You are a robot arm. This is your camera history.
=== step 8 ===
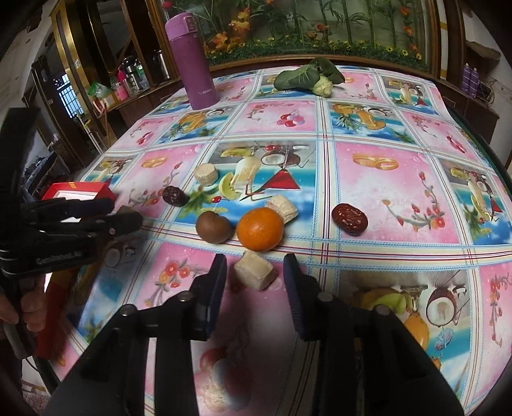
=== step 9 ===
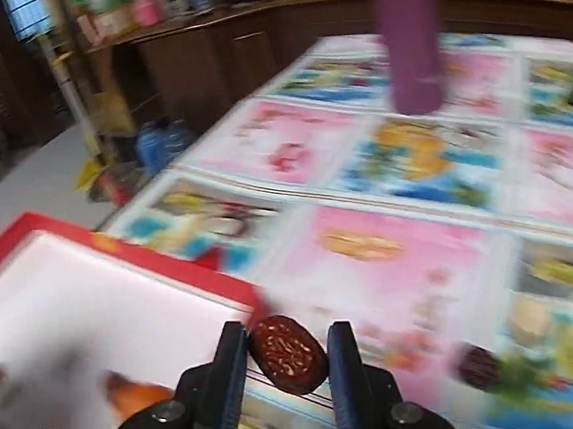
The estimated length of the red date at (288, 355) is 28 mm.
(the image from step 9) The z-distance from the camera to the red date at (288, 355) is 115 mm.
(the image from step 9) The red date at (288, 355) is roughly 18 mm across.
